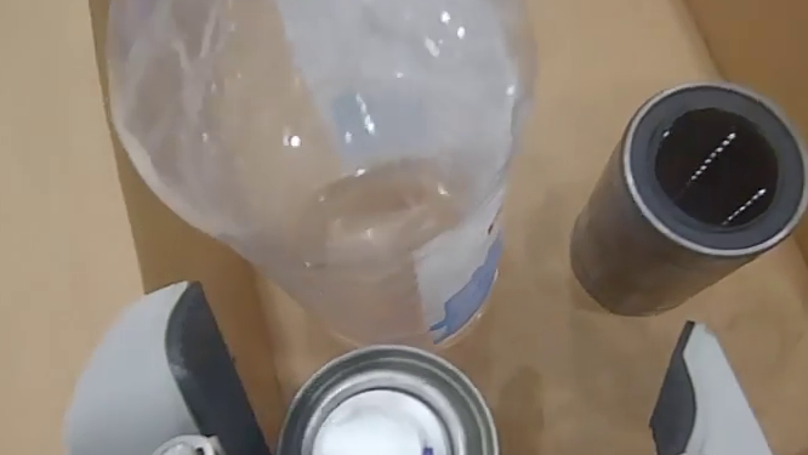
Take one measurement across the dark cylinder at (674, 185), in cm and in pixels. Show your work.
True size ≈ 4.8 cm
Edge pixels: (633, 118), (727, 272)
Size in the image = √((727 − 633)² + (272 − 118)²) = 180 px
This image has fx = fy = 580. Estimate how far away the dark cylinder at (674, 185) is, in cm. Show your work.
Distance = focal length × true size ÷ size in the image = 580 × 4.8 ÷ 180 = 15.5 cm
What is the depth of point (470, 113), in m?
0.082
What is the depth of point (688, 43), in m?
0.237
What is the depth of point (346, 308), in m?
0.123
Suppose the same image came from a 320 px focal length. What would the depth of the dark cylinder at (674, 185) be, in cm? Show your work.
Distance = focal length × true size ÷ size in the image = 320 × 4.8 ÷ 180 = 8.5 cm
